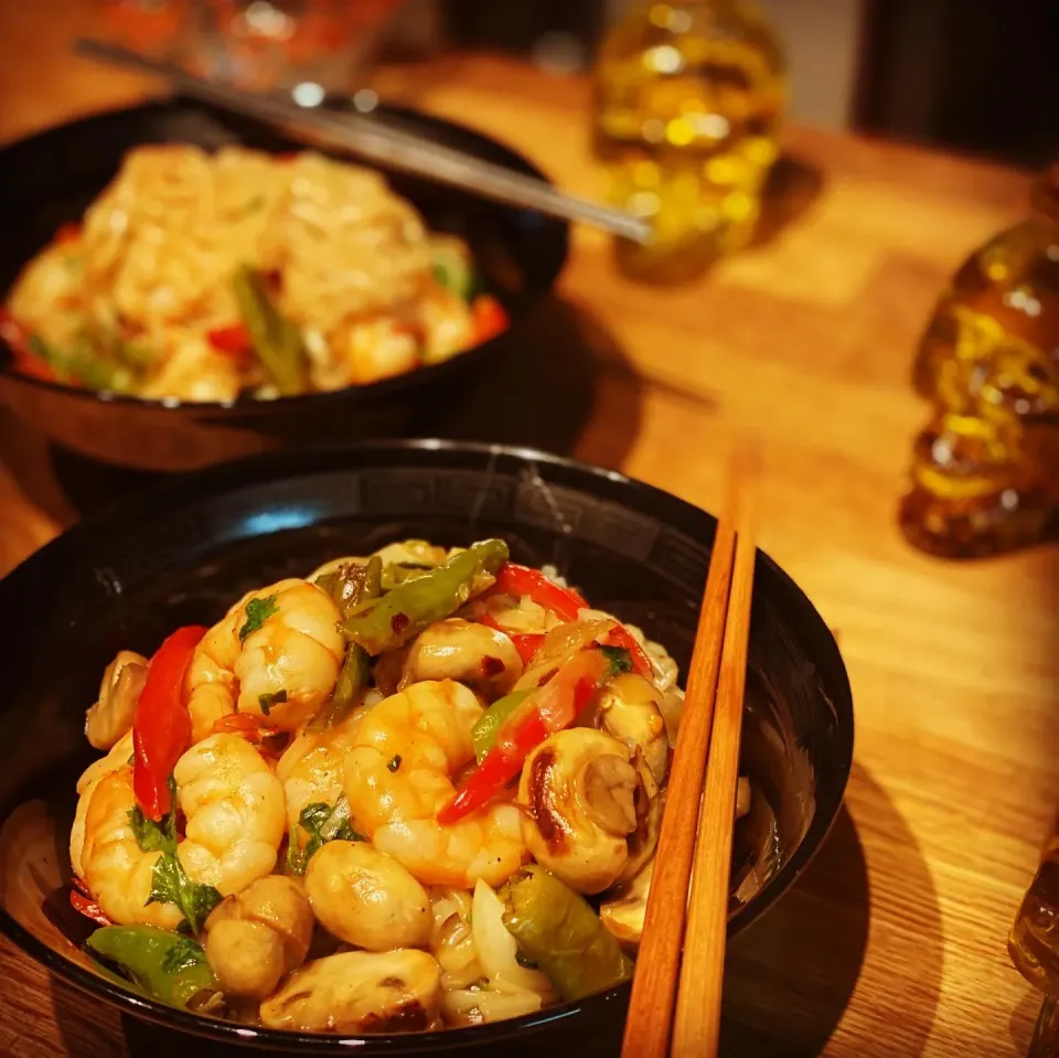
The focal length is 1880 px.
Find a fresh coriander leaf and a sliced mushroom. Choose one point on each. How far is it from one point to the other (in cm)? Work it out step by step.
Fresh coriander leaf: at (182, 891), depth: about 41.2 cm
Sliced mushroom: at (360, 995), depth: about 39.1 cm
Offset across the image: about 4.4 cm
Depth offset = 41.2 - 39.1 = 2.1 cm
Straight-line distance = sqrt(offset across the image^2 + depth offset^2) = sqrt(4.4^2 + 2.1^2) = 4.9 cm
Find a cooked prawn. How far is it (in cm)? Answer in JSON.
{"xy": [207, 843], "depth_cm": 41.5}
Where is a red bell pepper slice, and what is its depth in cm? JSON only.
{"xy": [163, 722], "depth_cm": 44.2}
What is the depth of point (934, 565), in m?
0.58
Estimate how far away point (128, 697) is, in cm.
45.7
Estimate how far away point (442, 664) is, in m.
0.43
